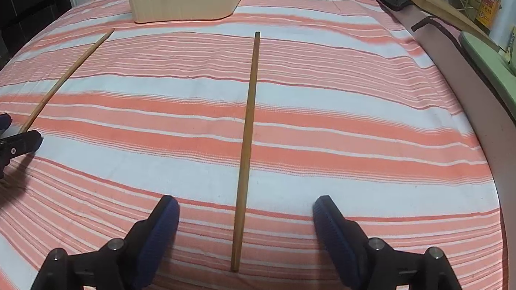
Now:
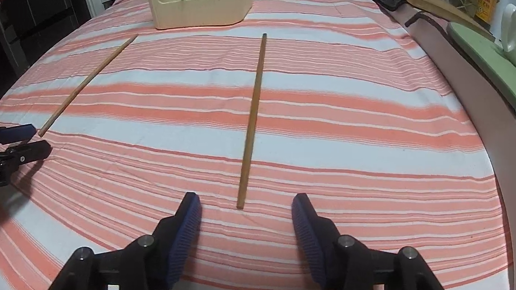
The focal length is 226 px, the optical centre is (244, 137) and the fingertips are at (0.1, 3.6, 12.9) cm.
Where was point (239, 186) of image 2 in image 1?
[233, 242]
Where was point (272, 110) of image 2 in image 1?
[269, 136]
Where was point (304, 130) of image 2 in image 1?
[307, 165]
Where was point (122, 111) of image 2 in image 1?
[92, 130]
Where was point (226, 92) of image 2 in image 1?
[213, 108]
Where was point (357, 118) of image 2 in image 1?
[365, 148]
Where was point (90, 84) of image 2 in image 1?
[59, 92]
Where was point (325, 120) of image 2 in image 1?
[330, 150]
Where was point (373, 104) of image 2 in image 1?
[383, 128]
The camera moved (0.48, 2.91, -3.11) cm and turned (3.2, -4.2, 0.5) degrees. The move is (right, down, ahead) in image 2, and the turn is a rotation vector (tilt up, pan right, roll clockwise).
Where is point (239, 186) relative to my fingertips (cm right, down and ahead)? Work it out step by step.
Match in image 1: (233, 242)
Lens distortion: small
Without the rotation = (233, 242) rotated by (-3.2, 4.2, -0.5) degrees = (251, 258)
Shift in y = 258 − 186 = 72 px
Pixels from centre = 258 − 137 = 121 px
Depth = (focal length × move down − pixels from centre × move ahead) ÷ shift = (226 × 2.91 − 121 × (-3.11)) ÷ 72 = (657.66 − (-376.31)) ÷ 72 = 1033.97 ÷ 72 = 14.4 cm
Right of the camera = (x − centre x) × depth ÷ focal length = (239 − 244) × 14.4 ÷ 226 = -0.3 cm
Down from the camera = (y − centre y) × depth ÷ focal length = (186 − 137) × 14.4 ÷ 226 = 3.1 cm
From the fingertips = (right, down, depth) − fingertips = (-0.3, 3.1, 14.4) − (0.1, 3.6, 12.9) = (-0.4, -0.5, 1.5) cm
Is that point where the fingertips would close? maybe
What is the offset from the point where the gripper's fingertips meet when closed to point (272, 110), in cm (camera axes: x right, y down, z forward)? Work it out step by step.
Match in image 1: (269, 136)
Lens distortion: small
Without the rotation = (269, 136) rotated by (-3.2, 4.2, -0.5) degrees = (286, 148)
Shift in y = 148 − 110 = 38 px
Pixels from centre = 148 − 137 = 11 px
Depth = (focal length × move down − pixels from centre × move ahead) ÷ shift = (226 × 2.91 − 11 × (-3.11)) ÷ 38 = (657.66 − (-34.21)) ÷ 38 = 691.87 ÷ 38 = 18.2 cm
Right of the camera = (x − centre x) × depth ÷ focal length = (272 − 244) × 18.2 ÷ 226 = 2.3 cm
Down from the camera = (y − centre y) × depth ÷ focal length = (110 − 137) × 18.2 ÷ 226 = -2.2 cm
From the fingertips = (right, down, depth) − fingertips = (2.3, -2.2, 18.2) − (0.1, 3.6, 12.9) = (2.2, -5.8, 5.3) cm
Is that point where the fingertips would close? no
